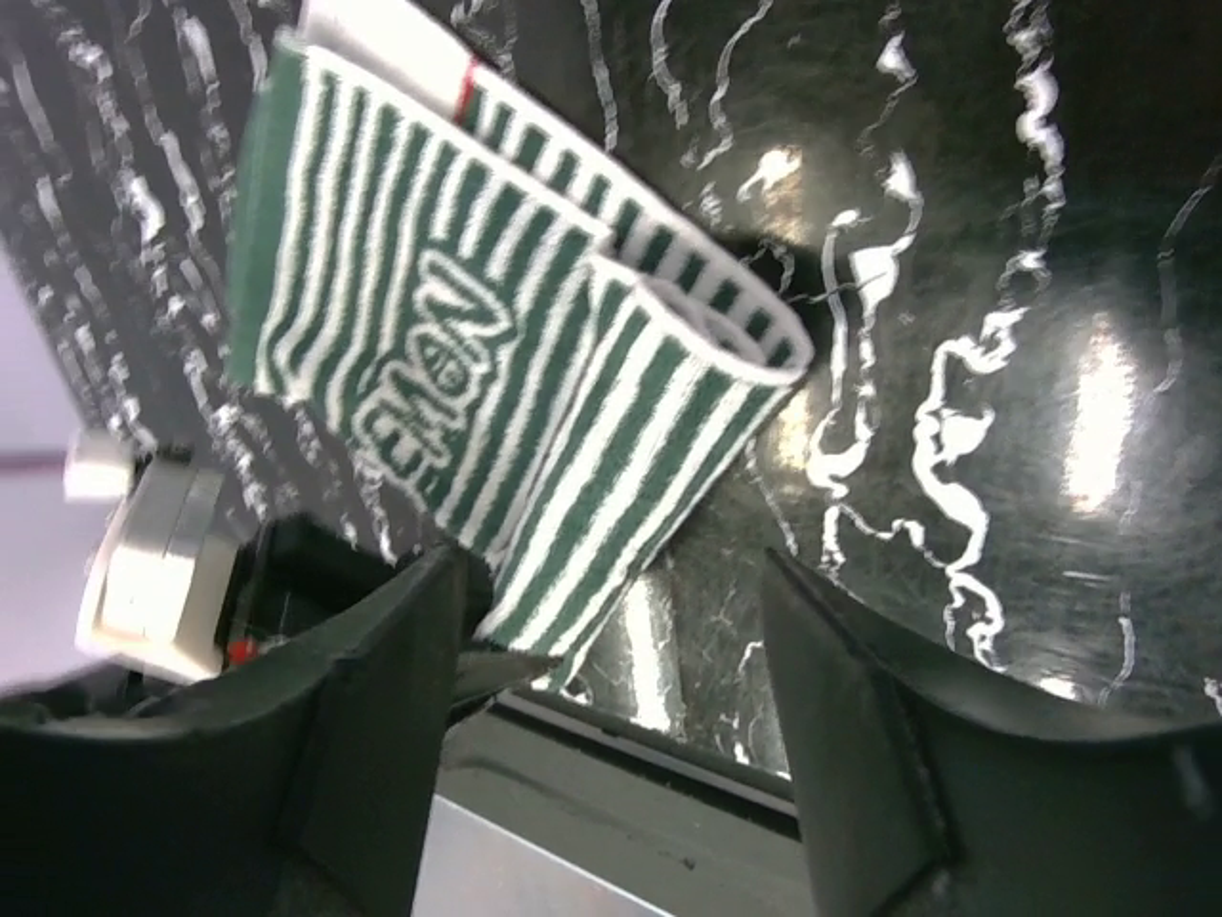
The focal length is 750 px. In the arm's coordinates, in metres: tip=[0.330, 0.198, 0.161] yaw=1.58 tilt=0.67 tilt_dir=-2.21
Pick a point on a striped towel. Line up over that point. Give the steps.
Striped towel: at (489, 310)
Where the gripper would land: (843, 351)
Gap right in the image: about -0.147 m
Gap up in the image: about -0.002 m
Image right, in the arm's axes = (cos(yaw), sin(yaw)) = (cos(1.58), sin(1.58)) = (-0.009, 1.000)
Image up, in the arm's axes = (-sin(yaw), cos(yaw)) = (-1.000, -0.009)
Move = gap right * image right + gap up * image up = -0.147 * (-0.009, 1.000) + (-0.002) * (-1.000, -0.009) = (0.003, -0.147) m
New position = tip + move = (0.330, 0.198) + (0.003, -0.147) = (0.333, 0.051) m
Distance to move = sqrt(0.003^2 + (-0.147)^2) = 0.147 m
Lined up already (within 0.02 m)? 0.147 >= 0.02, so no
